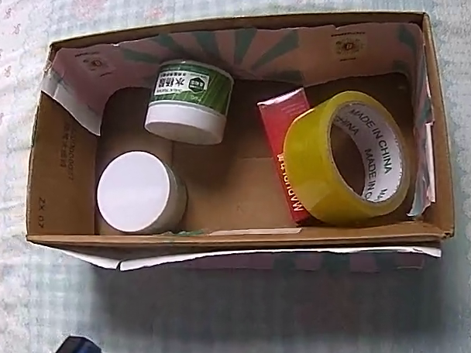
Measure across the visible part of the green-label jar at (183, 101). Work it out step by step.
Real span ≈ 6.5 cm
Opposite edges: (152, 95), (228, 110)
Span in pixels = √((228 − 152)² + (110 − 95)²) = 77 px
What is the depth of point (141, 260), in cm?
32.4
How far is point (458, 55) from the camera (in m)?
0.412
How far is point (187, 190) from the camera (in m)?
0.420
